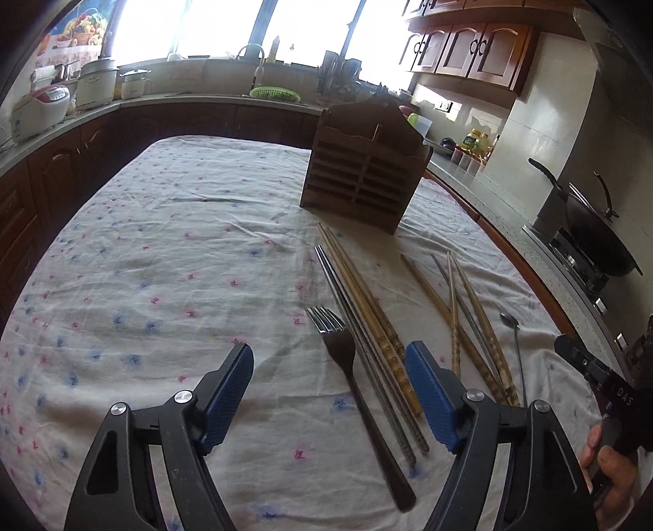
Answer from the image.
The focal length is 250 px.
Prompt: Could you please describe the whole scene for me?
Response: A kitchen is seen from above a surface covered with a white cloth printed with small pink and blue flowers. Chopsticks, a fork, a spoon and a slatted wooden holder rest on the cloth, with black and blue gripper jaws in the foreground. Dark wooden cabinets, counters and a stove with a dark pan surround it, and bright windows are at the back.

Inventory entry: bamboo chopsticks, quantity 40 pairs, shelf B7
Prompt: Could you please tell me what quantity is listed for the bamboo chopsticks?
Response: 40 pairs

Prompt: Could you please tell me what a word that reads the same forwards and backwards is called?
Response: A palindrome

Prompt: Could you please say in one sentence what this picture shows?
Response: It shows a gripper above a flower-patterned cloth with chopsticks, a fork, a spoon and a wooden holder on it, in a kitchen with dark wooden cabinets.

Prompt: Between the flowered cloth seen at (163, 266) and the sink tap seen at (260, 71), how much farther out is the latter? Use m. Leave out the unit.
Response: 0.977

Prompt: So how far away from us is the wooden utensil holder seen at (363, 180) in this picture? Use m. Leave out the unit.
Response: 0.348

Prompt: Which one is closer to the lens, the fork seen at (347, 368) or pixel (249, 126), in this image?
Response: fork seen at (347, 368)

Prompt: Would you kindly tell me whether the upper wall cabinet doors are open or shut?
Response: They are shut.

Prompt: Is pixel (165, 221) nearer the camera than pixel (267, 488), or is it the reverse?
Response: pixel (267, 488)

